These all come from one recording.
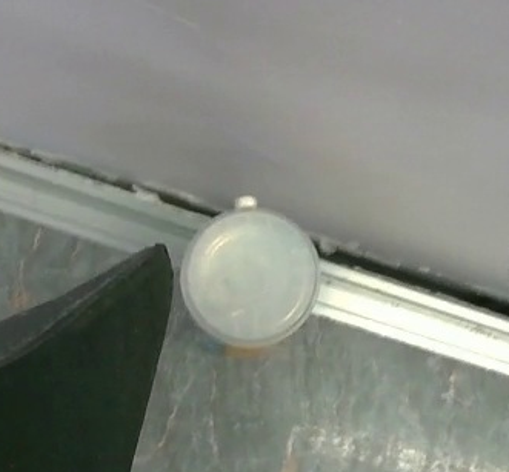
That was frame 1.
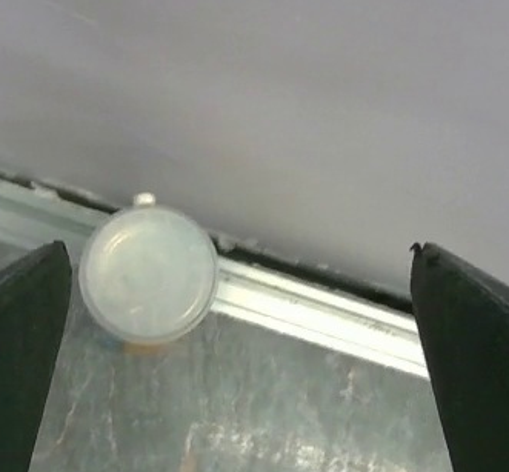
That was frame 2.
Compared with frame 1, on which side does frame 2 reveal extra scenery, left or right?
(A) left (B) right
B
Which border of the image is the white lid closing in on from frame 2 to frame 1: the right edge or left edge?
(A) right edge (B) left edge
A
